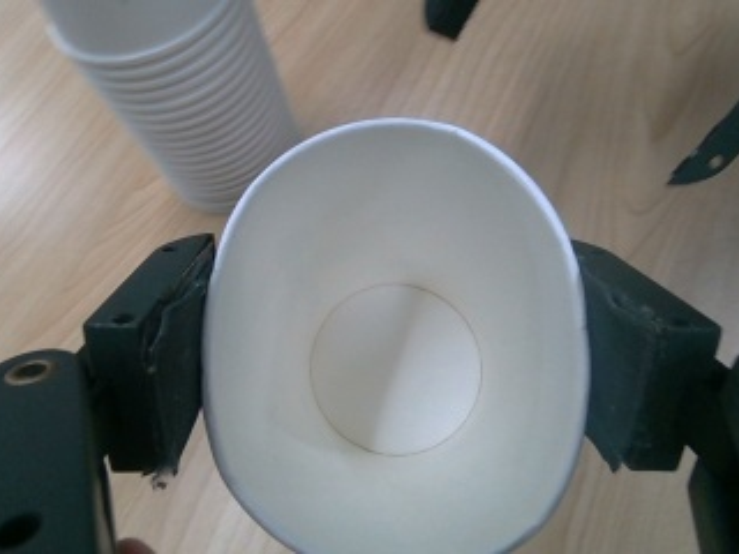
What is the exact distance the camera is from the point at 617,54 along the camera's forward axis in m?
0.264

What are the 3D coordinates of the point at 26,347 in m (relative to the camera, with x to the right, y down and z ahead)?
(-0.163, 0.033, 0.230)

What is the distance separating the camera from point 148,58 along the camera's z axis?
0.162 metres

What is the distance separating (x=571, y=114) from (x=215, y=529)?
9.70 inches

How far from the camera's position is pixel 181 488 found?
19.8 cm

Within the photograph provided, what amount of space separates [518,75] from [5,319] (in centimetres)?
28.8

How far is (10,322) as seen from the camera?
237mm

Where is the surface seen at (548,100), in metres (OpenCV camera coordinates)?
(0.090, -0.089, 0.256)

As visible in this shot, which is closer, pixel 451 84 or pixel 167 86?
pixel 167 86

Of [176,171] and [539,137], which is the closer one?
[176,171]

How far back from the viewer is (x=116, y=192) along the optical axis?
262 millimetres

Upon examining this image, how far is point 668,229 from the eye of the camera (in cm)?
22.1

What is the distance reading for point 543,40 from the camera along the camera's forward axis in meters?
0.273

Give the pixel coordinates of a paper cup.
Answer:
[396, 347]

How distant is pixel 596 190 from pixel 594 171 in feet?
0.034

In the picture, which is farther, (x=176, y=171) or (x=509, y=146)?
(x=509, y=146)

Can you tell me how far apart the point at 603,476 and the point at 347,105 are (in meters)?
0.209

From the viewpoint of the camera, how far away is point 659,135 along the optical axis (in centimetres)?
24.1
